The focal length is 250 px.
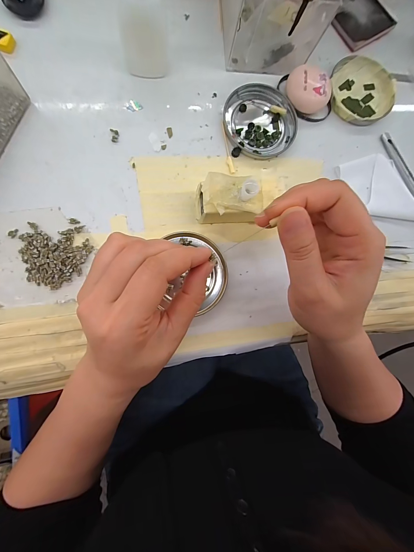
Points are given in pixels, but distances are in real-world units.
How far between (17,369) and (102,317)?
14.0 cm

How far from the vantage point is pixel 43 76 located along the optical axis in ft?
0.794

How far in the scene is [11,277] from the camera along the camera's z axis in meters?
0.221

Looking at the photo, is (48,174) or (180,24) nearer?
(48,174)

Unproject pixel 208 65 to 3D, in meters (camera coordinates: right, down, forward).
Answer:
(0.002, -0.227, 0.268)

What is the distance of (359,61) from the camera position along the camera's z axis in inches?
11.31

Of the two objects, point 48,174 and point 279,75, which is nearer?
point 48,174

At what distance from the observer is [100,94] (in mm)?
248

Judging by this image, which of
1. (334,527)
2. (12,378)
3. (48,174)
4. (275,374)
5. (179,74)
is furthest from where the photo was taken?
(275,374)

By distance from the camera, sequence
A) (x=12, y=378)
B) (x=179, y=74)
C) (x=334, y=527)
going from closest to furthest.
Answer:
(x=334, y=527) < (x=12, y=378) < (x=179, y=74)

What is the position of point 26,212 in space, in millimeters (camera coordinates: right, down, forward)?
(-166, -58, 228)

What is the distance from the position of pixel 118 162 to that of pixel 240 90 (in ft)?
0.497

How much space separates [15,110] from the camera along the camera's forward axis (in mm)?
226

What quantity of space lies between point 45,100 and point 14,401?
449mm

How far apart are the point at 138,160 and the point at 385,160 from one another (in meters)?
0.274

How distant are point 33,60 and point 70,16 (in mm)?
59

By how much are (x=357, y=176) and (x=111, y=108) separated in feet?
0.898

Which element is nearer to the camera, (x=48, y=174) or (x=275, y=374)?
(x=48, y=174)

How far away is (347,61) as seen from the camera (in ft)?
0.940

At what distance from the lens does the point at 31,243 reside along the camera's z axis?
0.729 ft

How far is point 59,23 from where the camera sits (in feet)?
0.814

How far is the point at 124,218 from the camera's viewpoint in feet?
0.786

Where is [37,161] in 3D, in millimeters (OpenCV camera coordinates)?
(-160, -108, 234)
